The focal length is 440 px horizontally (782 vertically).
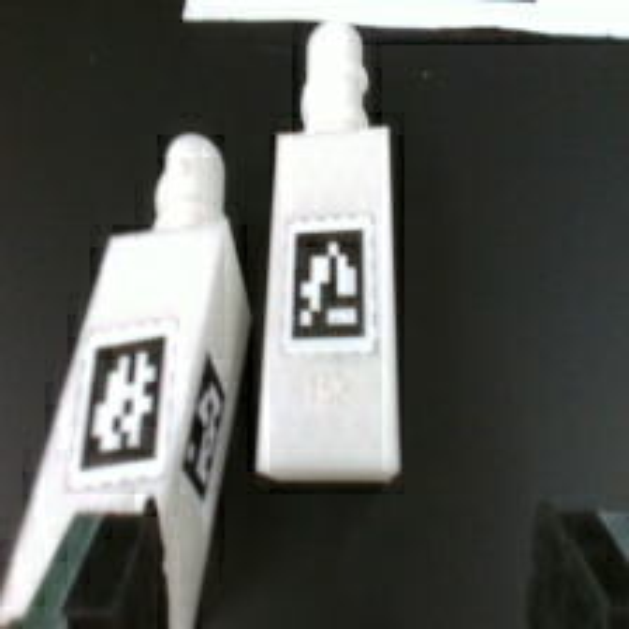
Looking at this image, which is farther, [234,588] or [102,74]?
[102,74]

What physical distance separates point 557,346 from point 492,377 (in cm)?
2.3

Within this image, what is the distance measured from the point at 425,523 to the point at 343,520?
0.99 inches

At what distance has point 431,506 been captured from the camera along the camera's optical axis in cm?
13.9

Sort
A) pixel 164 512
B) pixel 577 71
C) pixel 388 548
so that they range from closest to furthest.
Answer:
pixel 164 512
pixel 388 548
pixel 577 71

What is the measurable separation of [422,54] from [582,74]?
0.066 m

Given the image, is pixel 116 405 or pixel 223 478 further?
pixel 223 478

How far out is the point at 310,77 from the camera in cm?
16.1

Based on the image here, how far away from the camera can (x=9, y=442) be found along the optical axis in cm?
15.7

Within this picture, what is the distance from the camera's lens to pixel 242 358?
157 millimetres

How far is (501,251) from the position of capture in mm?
164

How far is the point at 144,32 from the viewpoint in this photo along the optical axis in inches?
8.49

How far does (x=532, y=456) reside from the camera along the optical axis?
0.141 metres

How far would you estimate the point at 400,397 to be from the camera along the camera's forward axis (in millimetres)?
151

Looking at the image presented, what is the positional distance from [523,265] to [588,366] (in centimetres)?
2.8

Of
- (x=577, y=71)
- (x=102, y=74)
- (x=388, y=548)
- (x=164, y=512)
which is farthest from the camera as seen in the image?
(x=102, y=74)

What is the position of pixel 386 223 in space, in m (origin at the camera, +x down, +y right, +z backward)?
(-0.014, 0.020, -0.132)

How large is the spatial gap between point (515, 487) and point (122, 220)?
0.518ft

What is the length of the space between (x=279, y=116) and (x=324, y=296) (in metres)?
0.082

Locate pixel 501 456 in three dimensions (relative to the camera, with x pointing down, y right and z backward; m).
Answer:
(0.026, 0.058, -0.142)

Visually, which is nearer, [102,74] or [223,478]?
[223,478]

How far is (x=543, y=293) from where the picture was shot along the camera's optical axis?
0.158 meters

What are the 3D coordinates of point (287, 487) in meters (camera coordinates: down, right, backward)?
(0.033, -0.010, -0.145)
